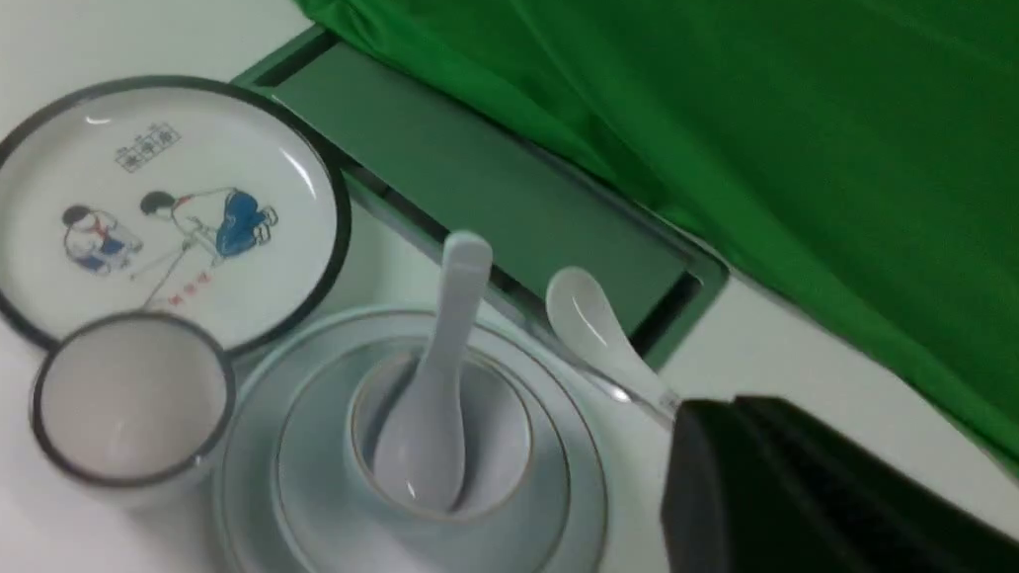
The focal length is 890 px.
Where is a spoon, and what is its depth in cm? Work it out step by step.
Pixel: (580, 309)
Edge pixels: (554, 275), (642, 400)
Size in the image = √((642 - 554)² + (400 - 275)²) = 153 px
Actual size ≈ 7.7 cm
Distance = focal length · actual size / size in the image = 890 · 7.7 / 153 = 44.8 cm
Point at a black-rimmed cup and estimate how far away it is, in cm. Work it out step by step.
Pixel: (132, 403)
Edge pixels: (38, 373), (222, 435)
Size in the image = √((222 - 38)² + (435 - 373)²) = 194 px
Actual size ≈ 7.4 cm
Distance = focal length · actual size / size in the image = 890 · 7.4 / 194 = 33.9 cm
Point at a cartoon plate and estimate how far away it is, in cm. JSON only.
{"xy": [158, 201], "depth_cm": 47.3}
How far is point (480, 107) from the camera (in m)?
0.537
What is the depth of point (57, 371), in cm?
34.6
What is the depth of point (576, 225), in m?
0.508
